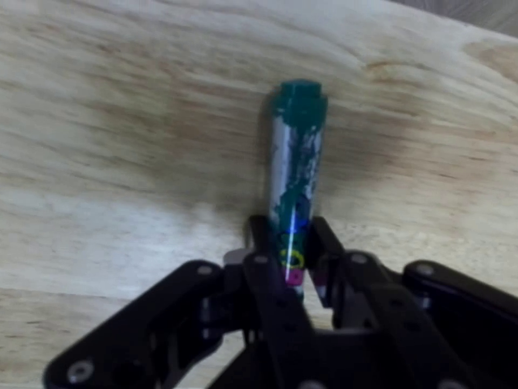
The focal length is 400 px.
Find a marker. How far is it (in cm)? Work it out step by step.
Location: (298, 146)
Edges: (268, 186), (315, 188)
Apparent span = √((315 - 268)² + (188 - 186)²) = 47 px
Physical span ≈ 1.7 cm
Distance = focal length × physical span / apparent span = 400 × 1.7 / 47 = 14.5 cm
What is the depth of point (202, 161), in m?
0.157
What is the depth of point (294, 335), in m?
0.086
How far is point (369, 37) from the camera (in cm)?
14.8
